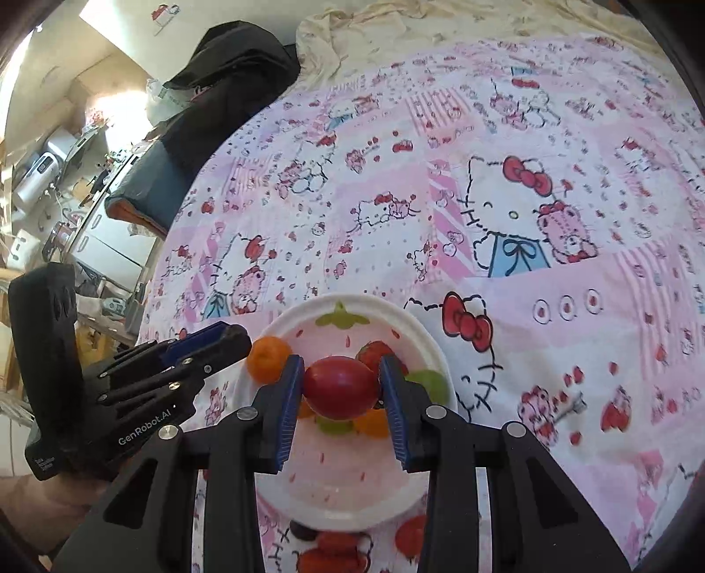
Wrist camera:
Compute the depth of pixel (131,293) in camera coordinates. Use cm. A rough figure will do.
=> Around 191 centimeters.
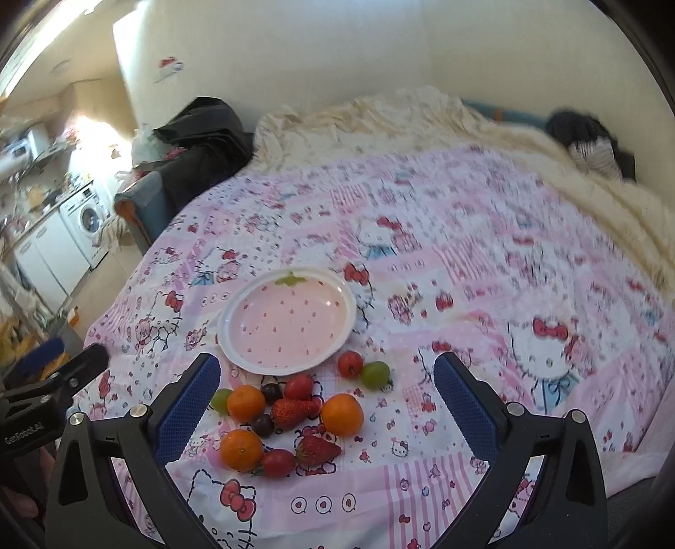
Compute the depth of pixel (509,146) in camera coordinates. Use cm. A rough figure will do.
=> Around 68 centimeters.
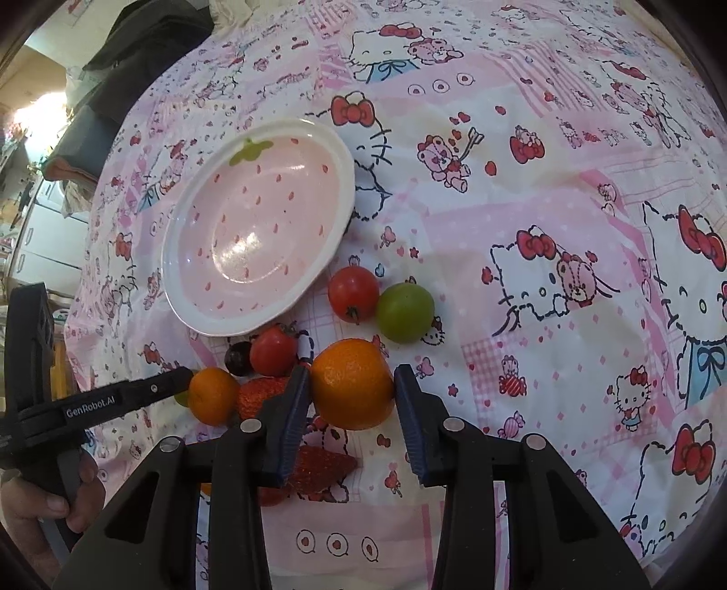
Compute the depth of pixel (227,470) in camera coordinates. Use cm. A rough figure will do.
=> Around 5 centimeters.
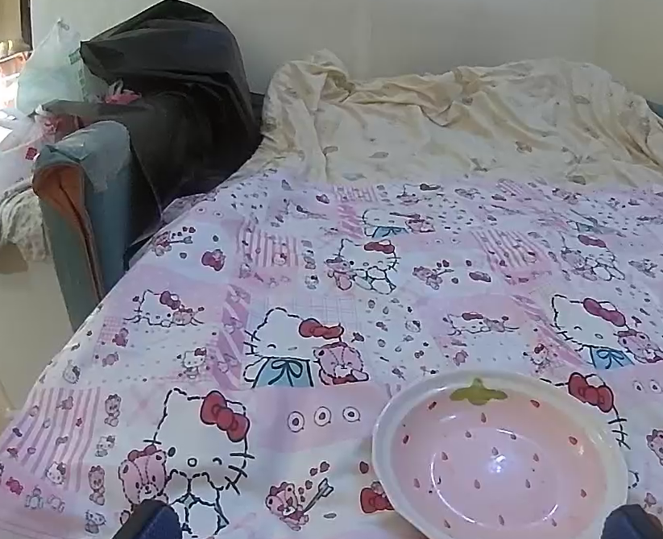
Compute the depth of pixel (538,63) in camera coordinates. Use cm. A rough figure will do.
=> Around 150 centimeters.
